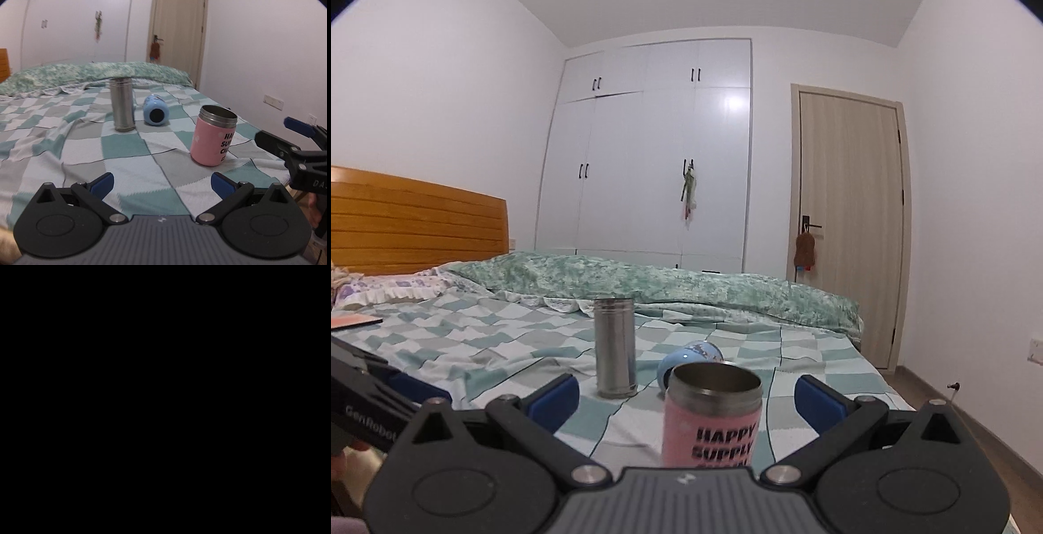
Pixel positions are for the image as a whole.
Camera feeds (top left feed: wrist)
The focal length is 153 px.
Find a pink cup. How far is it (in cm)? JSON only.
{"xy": [213, 138], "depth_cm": 26.2}
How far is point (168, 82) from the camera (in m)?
1.00
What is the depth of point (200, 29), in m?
1.87
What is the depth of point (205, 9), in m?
1.71
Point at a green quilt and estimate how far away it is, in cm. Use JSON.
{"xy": [92, 74], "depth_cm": 85.3}
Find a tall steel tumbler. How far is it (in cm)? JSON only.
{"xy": [122, 105], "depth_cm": 37.9}
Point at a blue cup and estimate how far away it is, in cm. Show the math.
Position in the image: (156, 110)
Opposite edges: (143, 110), (168, 110)
Apparent size = 168 - 143 = 25 px
Actual size ≈ 7.4 cm
Depth = focal length * actual size / apparent size = 153 * 7.4 / 25 = 45.3 cm
